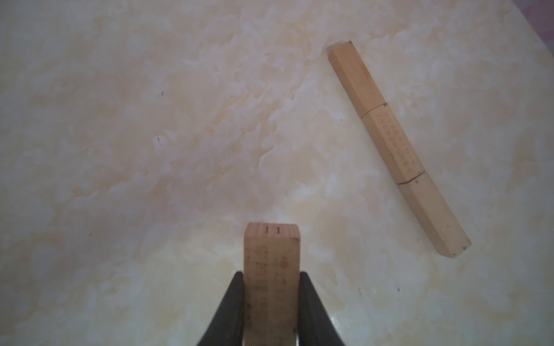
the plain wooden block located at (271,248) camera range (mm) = 83
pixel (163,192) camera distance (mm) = 187
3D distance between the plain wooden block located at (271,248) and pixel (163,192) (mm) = 148
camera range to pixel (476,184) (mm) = 209
